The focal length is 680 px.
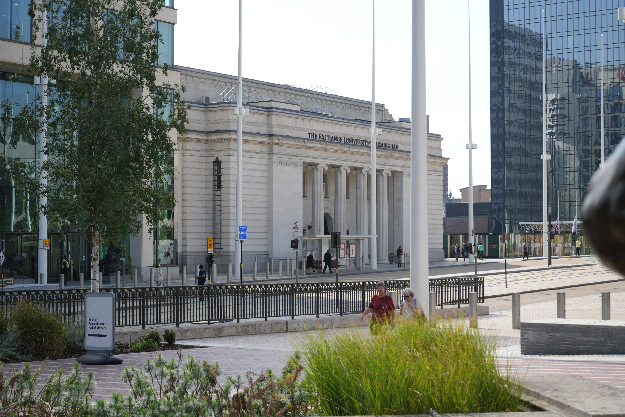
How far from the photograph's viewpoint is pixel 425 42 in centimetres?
1484

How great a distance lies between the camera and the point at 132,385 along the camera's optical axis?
722 cm

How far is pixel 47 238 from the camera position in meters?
34.7

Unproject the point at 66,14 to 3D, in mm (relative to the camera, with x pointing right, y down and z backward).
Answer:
(-6212, -4888, -17109)

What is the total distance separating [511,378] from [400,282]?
51.0 feet

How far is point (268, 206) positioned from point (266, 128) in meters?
6.09

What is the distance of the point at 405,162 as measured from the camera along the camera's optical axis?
65125 millimetres

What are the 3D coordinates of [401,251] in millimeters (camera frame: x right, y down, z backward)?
(7645, 3681, -58531)

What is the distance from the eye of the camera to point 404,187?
65500mm

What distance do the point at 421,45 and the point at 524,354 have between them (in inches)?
270

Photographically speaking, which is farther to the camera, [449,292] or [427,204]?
[449,292]

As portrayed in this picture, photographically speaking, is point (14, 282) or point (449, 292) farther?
point (14, 282)

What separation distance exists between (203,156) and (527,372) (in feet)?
146

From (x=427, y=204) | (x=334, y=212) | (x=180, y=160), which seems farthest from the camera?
(x=334, y=212)

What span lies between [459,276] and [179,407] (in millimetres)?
23662

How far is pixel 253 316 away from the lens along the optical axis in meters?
18.7

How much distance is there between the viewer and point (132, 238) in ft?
139

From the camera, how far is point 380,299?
496 inches

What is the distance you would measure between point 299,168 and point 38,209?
3742cm

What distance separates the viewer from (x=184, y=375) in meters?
6.85

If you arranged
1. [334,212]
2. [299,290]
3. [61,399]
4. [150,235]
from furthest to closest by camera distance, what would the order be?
[334,212]
[150,235]
[299,290]
[61,399]

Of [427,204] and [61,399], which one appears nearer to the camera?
[61,399]

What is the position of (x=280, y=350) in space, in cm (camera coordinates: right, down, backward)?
(-44, 197, -940)
